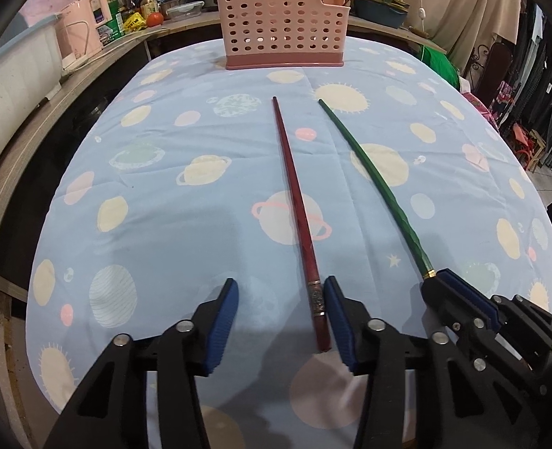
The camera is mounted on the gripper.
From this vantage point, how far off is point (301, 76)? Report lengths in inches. 10.0
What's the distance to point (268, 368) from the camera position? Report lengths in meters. 0.104
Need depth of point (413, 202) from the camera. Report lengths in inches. 6.1
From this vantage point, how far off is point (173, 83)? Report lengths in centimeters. 26.8
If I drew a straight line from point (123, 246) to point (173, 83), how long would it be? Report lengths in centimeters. 26.8
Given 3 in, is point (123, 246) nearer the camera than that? no
